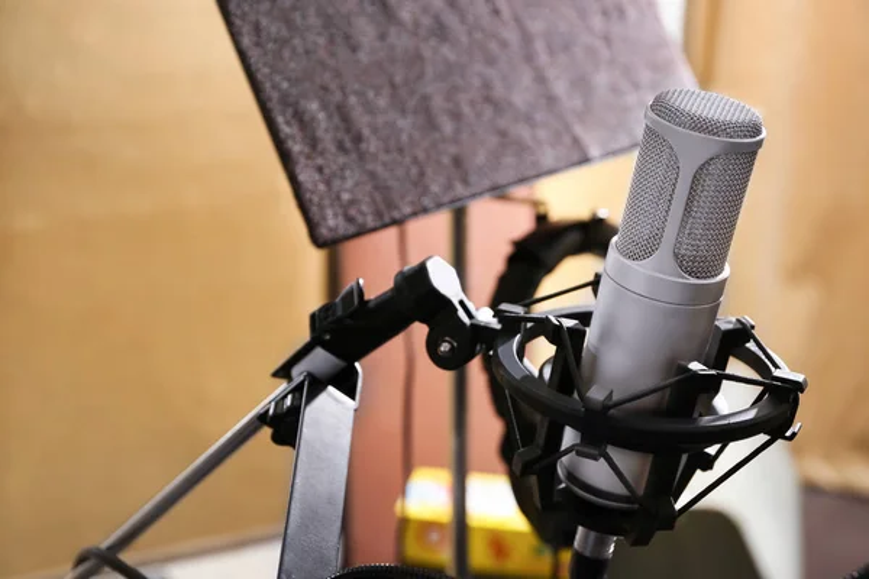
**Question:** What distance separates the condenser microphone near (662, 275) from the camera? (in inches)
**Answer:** 25.5 in.

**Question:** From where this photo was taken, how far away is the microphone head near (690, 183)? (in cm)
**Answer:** 63.2 cm.

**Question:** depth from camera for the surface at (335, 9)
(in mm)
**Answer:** 851 mm.

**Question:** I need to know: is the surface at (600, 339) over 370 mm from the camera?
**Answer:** Yep.

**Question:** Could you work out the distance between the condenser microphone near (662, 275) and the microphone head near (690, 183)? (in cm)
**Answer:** 4.2 cm.

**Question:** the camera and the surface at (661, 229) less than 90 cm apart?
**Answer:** Yep.

